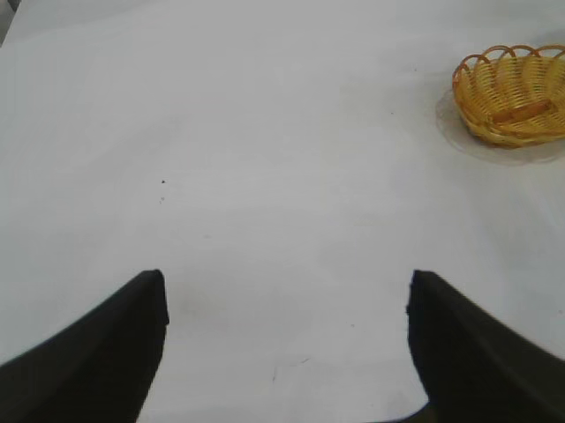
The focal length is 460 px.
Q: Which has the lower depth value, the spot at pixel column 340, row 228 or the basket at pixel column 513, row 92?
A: spot at pixel column 340, row 228
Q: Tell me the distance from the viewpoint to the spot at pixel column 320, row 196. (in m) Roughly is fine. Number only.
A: 0.42
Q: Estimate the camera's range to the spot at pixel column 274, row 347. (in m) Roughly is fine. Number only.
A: 0.34
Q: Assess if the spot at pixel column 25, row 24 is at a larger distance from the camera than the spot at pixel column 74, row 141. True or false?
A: True
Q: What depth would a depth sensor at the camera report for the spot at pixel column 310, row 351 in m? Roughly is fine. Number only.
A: 0.34
